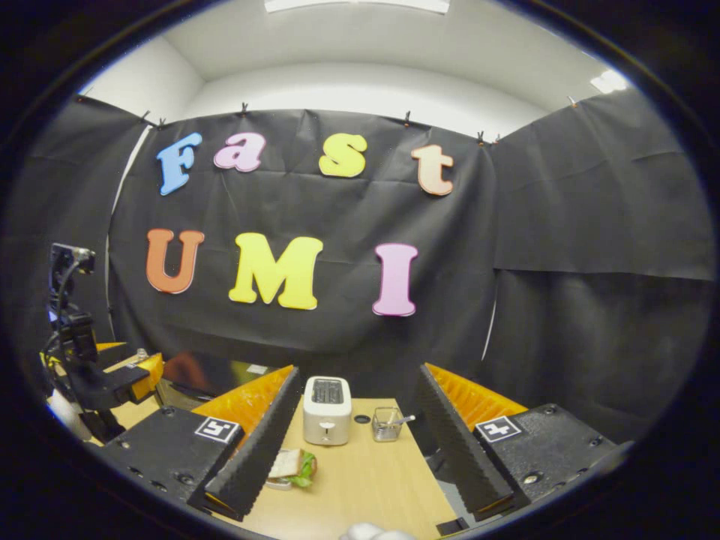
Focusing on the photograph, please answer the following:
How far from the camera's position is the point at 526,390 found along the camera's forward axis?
1.890 ft

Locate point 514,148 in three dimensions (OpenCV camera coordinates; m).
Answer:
(0.704, -0.628, 0.789)

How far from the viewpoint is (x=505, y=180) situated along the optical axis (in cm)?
87.5

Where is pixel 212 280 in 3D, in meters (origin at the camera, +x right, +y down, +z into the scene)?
(-0.585, 0.046, 0.829)

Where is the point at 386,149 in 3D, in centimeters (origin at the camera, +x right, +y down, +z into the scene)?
(12.0, -59.7, 92.8)

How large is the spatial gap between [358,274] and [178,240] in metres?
0.79

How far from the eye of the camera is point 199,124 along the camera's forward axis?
0.76m

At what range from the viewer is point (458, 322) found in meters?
0.90

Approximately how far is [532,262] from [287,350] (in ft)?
3.23

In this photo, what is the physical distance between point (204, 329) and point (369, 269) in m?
0.73

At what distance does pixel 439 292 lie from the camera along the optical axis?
91.7 centimetres

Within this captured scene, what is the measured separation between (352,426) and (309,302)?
1.717ft

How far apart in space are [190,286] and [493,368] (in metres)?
1.30

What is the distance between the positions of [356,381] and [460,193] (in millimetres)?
980

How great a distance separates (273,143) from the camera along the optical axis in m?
0.86

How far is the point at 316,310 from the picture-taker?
2.863 ft

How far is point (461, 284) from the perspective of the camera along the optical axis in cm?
91.4

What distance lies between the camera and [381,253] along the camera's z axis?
0.89 m
